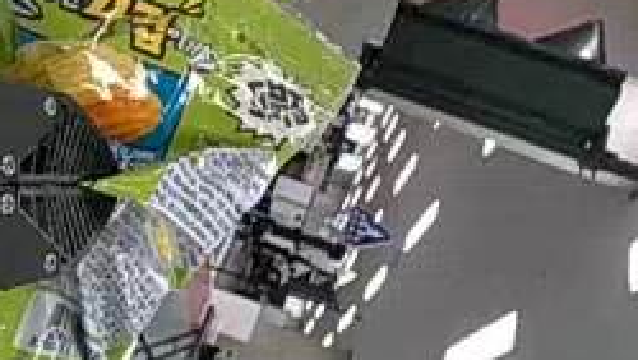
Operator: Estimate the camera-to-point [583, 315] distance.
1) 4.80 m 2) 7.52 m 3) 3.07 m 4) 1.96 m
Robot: 3
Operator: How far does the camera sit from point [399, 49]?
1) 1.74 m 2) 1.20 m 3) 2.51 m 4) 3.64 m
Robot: 1
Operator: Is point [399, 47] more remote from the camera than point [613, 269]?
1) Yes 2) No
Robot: 2
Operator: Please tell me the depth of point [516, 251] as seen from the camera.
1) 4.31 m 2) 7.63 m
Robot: 1
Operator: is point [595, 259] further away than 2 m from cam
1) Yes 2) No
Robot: 1
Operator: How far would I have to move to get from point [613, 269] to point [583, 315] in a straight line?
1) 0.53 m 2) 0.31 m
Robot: 2
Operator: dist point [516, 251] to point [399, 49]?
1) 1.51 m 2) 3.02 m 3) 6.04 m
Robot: 2
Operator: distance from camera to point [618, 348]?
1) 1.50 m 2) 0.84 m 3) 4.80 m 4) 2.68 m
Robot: 4
